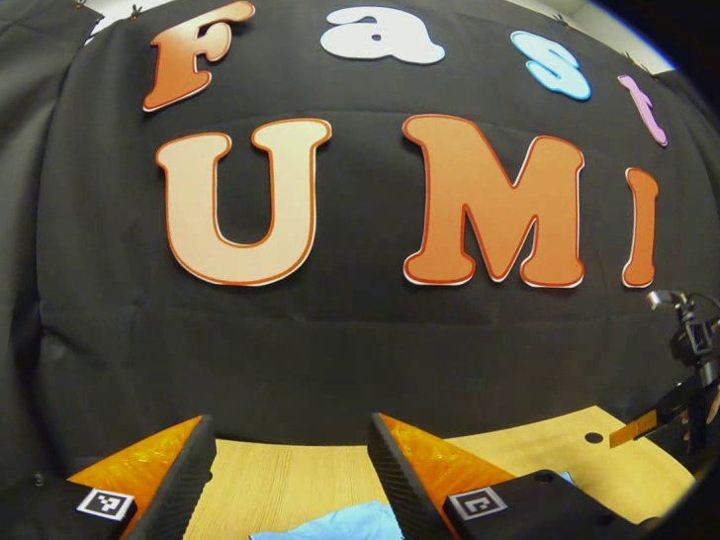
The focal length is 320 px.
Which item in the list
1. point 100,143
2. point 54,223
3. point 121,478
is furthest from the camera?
point 100,143

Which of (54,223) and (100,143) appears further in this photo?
(100,143)

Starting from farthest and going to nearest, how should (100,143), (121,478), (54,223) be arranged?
1. (100,143)
2. (54,223)
3. (121,478)

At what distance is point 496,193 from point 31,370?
0.901m

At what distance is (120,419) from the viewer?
459 mm

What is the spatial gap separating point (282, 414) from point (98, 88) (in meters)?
0.927

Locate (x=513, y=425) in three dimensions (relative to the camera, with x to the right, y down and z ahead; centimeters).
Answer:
(37.1, 37.5, 57.4)

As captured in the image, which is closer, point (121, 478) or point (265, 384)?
point (121, 478)

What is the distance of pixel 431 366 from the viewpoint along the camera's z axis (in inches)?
21.35

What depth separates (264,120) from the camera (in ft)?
1.578

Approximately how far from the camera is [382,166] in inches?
18.95

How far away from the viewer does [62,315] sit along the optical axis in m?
0.395

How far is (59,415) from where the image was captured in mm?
349

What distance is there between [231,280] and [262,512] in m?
0.455

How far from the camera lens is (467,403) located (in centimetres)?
56.0

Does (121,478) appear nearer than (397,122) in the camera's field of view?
Yes

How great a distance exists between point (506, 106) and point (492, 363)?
21.07 inches

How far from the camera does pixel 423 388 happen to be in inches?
21.57

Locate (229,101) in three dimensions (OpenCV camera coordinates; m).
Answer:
(-0.219, -0.368, 0.479)

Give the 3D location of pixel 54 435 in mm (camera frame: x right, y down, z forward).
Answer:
(-594, 375, 319)

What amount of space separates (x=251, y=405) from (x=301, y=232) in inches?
15.17

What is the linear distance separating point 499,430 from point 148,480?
736 mm

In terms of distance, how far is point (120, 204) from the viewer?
1.625 feet
